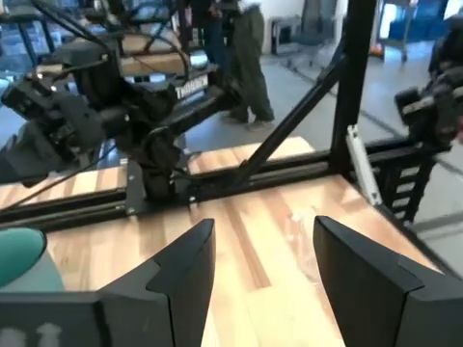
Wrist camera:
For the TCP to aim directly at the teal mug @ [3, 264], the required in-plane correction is 29 centimetres to the left and 17 centimetres down.
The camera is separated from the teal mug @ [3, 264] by 37 centimetres.
